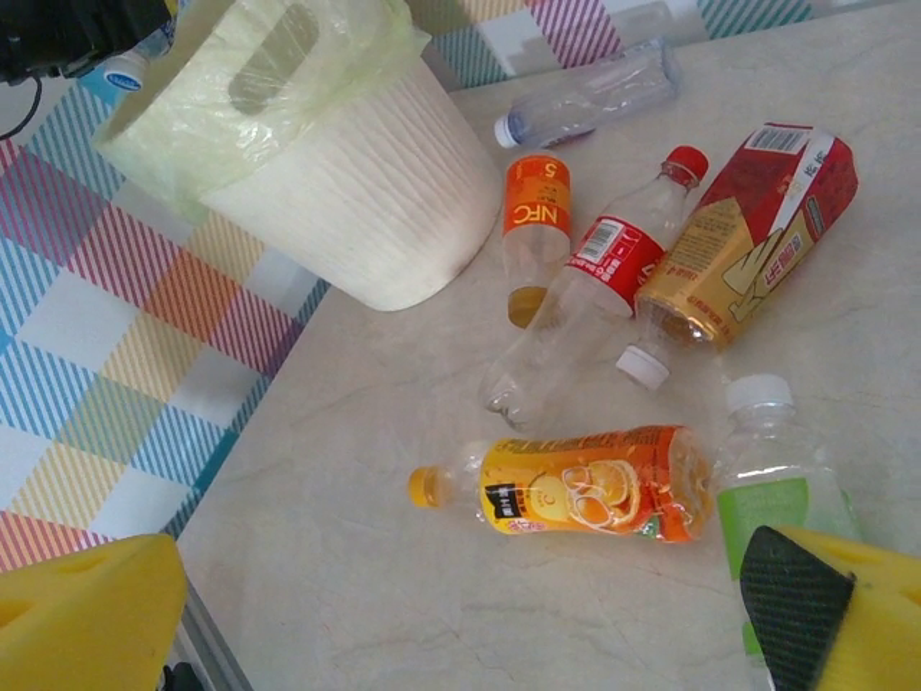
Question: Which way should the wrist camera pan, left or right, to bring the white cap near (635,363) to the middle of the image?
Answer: right

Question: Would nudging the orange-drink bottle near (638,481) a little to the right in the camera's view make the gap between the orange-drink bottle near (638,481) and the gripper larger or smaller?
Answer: larger

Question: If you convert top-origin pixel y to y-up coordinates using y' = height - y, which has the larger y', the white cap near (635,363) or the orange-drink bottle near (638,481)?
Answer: the white cap

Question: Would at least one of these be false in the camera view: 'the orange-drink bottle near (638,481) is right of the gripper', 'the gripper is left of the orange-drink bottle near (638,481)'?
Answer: no

